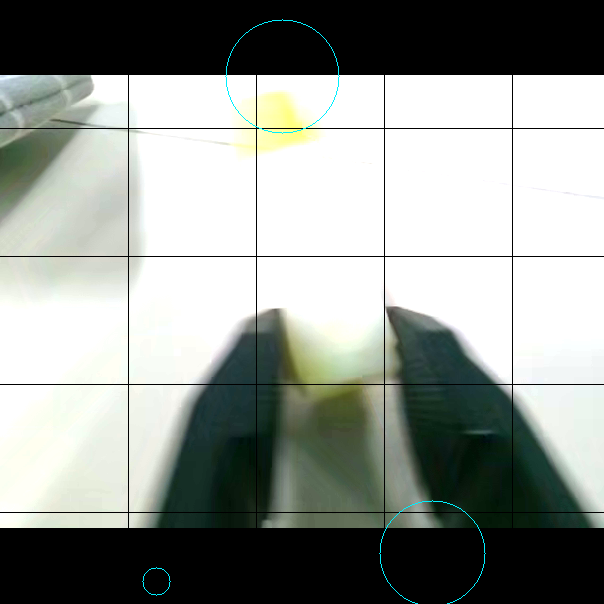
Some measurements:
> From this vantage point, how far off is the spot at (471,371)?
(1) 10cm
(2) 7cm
2
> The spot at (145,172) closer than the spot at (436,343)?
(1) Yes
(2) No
2
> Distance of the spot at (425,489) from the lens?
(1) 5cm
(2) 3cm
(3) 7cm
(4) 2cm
3
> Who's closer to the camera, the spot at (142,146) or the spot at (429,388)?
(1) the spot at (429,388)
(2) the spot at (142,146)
1
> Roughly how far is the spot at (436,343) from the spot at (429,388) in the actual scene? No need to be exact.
1cm
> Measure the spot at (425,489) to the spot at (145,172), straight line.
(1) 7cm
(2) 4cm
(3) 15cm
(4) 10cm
3
